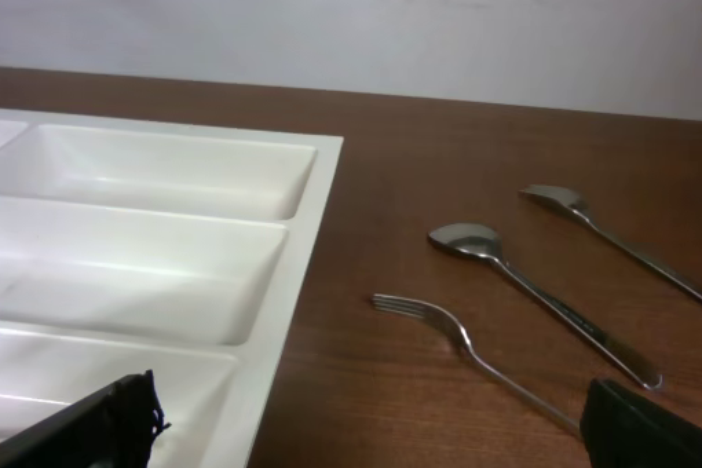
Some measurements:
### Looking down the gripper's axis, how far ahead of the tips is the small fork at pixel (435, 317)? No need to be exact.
Approx. 0.18 meters

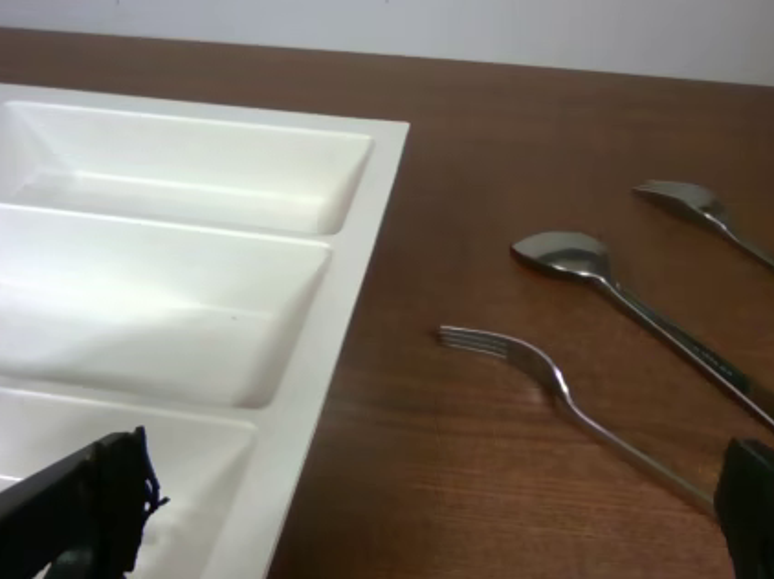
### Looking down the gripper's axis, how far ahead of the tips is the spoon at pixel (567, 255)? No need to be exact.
Approx. 0.25 meters

